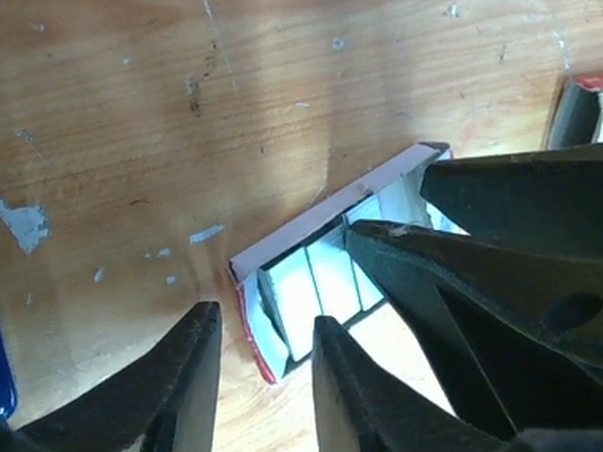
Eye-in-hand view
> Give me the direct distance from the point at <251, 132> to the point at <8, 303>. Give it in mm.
64 mm
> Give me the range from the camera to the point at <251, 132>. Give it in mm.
142 mm
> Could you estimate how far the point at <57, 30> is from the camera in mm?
107 mm
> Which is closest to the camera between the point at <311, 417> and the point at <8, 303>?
The point at <8, 303>
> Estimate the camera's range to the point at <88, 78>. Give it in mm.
114 mm
